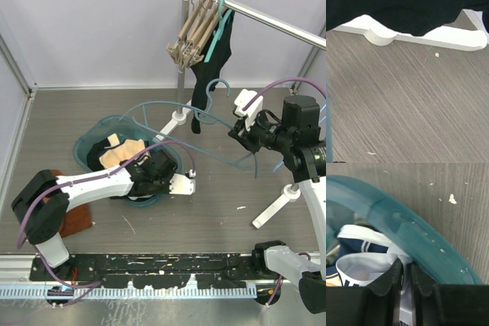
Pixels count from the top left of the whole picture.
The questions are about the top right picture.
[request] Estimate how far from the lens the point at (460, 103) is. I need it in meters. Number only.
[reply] 0.598
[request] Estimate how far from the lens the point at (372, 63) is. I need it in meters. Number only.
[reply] 0.547
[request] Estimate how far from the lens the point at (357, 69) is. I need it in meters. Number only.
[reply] 0.531
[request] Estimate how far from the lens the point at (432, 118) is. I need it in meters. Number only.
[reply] 0.563
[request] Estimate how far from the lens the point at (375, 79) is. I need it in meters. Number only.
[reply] 0.540
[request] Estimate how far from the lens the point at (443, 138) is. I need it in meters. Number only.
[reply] 0.560
